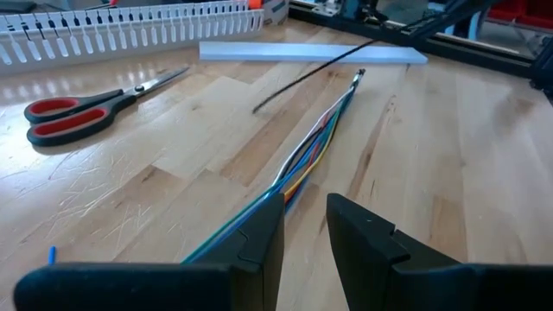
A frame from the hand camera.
Determine whether the gripper is lined up with the white strip at pixel (216, 51) to a tolerance of 5 cm.
no
Suppose you drive the end effector forward by 18 cm. Would you still come up short of the white strip at pixel (216, 51)?
yes
